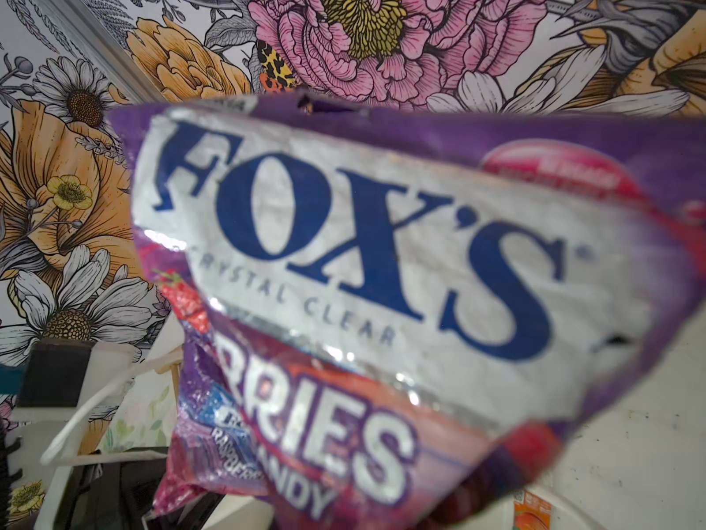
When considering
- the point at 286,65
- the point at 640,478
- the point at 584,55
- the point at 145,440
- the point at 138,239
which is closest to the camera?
the point at 138,239

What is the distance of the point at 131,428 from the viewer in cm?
54.7

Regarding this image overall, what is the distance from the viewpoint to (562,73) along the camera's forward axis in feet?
1.064

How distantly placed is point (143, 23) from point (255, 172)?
60.8 centimetres

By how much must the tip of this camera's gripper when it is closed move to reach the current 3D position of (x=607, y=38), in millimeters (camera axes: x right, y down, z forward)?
(233, -245, 199)

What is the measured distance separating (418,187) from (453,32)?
1.169 feet

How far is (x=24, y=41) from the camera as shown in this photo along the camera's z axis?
1.447ft

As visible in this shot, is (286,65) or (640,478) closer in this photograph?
(640,478)

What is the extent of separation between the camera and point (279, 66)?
1.440 feet

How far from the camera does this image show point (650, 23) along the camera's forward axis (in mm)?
273

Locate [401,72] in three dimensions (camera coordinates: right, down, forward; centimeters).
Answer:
(5.8, -22.1, 38.3)

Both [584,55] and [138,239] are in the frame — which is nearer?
[138,239]

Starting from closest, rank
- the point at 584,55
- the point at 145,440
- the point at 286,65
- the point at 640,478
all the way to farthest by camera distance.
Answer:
the point at 584,55
the point at 640,478
the point at 286,65
the point at 145,440

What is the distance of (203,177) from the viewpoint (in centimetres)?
6.1

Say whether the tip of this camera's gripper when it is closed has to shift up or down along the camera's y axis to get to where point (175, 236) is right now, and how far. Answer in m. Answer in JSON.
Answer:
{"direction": "up", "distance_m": 0.061}

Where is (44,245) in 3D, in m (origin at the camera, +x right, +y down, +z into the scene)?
(-0.537, -0.032, 0.488)

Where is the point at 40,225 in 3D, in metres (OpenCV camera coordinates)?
(-0.533, -0.063, 0.481)

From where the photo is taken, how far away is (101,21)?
1.604 ft

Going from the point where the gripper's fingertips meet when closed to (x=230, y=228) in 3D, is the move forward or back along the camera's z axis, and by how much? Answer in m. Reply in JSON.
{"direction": "back", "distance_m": 0.033}

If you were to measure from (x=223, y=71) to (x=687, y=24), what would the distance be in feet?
1.771

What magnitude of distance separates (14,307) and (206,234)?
0.679m

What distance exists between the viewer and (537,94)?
348 millimetres

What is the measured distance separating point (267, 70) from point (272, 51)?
0.033 meters

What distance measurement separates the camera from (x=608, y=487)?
1.078 ft

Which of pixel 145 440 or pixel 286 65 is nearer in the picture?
pixel 286 65

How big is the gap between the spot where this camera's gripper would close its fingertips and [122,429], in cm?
69.6
